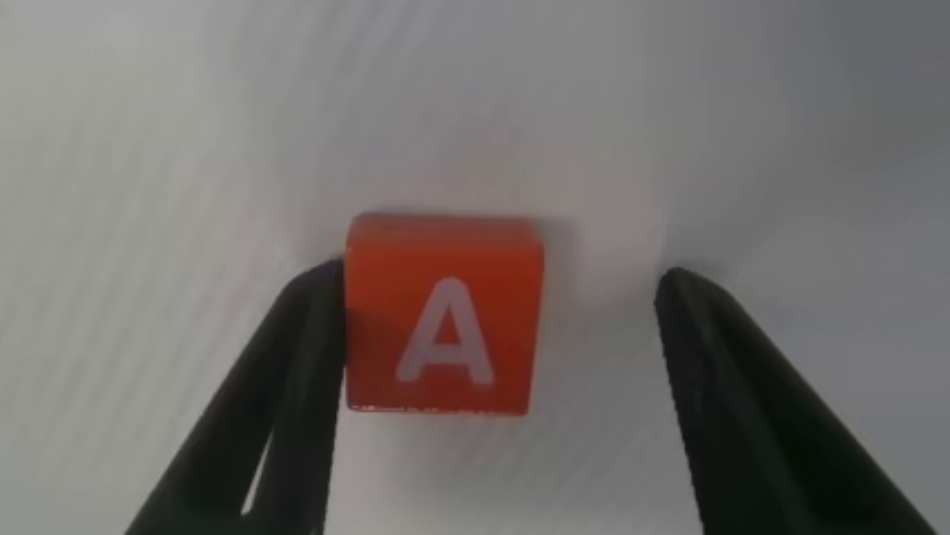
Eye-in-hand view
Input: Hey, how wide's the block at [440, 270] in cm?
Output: 3.0 centimeters
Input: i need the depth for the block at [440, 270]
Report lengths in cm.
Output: 11.0 centimeters
